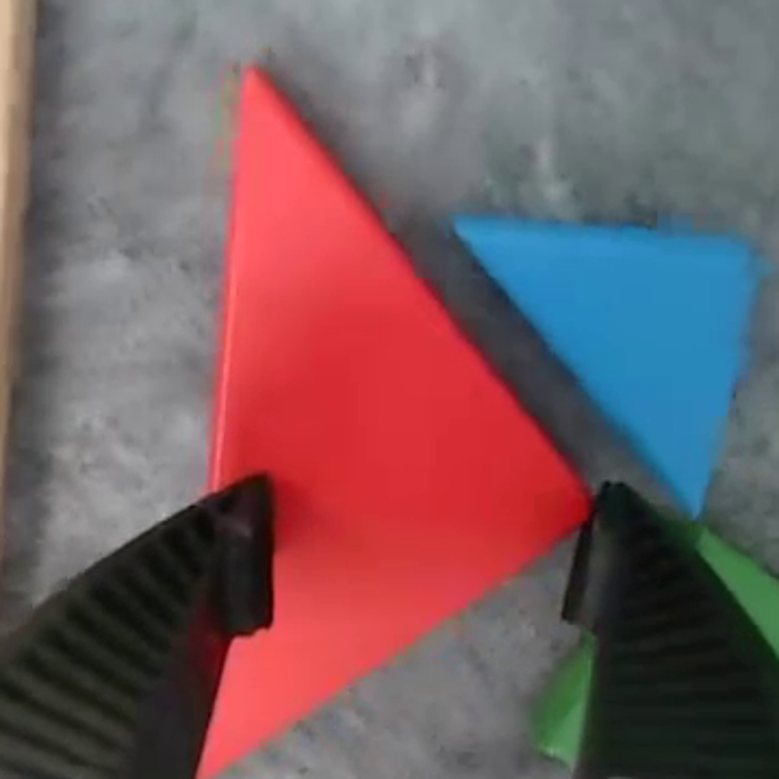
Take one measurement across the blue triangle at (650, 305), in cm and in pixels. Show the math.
Real size ≈ 2.3 cm
Edge pixels: (571, 371), (732, 238)
Size in pixels = √((732 - 571)² + (371 - 238)²) = 209 px
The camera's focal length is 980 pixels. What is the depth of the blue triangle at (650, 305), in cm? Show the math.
Distance = focal length × real size / size in pixels = 980 × 2.3 / 209 = 10.8 cm
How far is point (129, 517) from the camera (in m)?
0.13
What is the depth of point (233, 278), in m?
0.11
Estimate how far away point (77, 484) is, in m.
0.13
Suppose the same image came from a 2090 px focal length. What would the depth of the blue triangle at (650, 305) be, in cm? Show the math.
Distance = focal length × real size / size in pixels = 2090 × 2.3 / 209 = 23.0 cm
